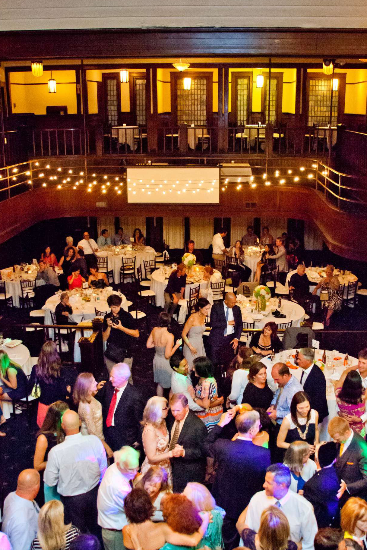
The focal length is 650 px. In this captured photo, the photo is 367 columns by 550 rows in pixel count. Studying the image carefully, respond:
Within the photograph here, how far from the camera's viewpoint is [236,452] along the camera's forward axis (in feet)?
14.9

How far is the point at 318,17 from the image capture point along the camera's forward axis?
8.32 metres

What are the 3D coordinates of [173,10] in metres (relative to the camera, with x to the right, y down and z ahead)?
(-0.12, -3.37, 8.40)

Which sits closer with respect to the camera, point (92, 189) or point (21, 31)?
point (21, 31)

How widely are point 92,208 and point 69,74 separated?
17.9 ft

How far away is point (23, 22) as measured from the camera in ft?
28.2

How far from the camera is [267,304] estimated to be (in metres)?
9.73

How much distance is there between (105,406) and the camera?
583cm

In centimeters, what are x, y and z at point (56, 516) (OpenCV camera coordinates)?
(-78, 148, 396)

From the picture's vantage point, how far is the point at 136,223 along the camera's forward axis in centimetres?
1836

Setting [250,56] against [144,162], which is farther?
[144,162]

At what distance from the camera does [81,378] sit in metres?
5.54

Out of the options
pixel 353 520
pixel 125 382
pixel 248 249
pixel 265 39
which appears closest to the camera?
pixel 353 520

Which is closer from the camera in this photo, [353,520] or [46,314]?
[353,520]

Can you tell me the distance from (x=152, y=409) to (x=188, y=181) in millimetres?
10535

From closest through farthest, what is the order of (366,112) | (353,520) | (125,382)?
(353,520) → (125,382) → (366,112)

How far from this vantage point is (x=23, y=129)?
16666 millimetres

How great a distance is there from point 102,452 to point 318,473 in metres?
1.62

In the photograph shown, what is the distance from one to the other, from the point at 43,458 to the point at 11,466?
1865 mm

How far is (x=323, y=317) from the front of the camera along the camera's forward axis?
466 inches

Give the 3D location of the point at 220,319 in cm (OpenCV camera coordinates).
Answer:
(46, 55, 795)

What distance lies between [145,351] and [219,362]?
254cm

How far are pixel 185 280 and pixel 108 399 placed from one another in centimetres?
476
